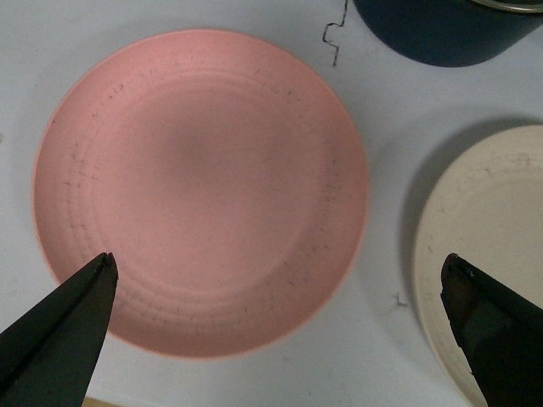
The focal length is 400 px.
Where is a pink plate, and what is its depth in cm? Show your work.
Position in the image: (202, 159)
Edge pixels: (84, 76), (319, 306)
Size in pixels = sqrt((319 - 84)**2 + (306 - 76)**2) = 329 px
Real size ~ 22.5 cm
Depth = focal length * real size / size in pixels = 400 * 22.5 / 329 = 27.4 cm
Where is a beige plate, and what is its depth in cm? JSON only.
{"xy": [489, 212], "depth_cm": 29.6}
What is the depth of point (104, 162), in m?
0.290
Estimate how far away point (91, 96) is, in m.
0.287
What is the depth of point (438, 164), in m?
0.311
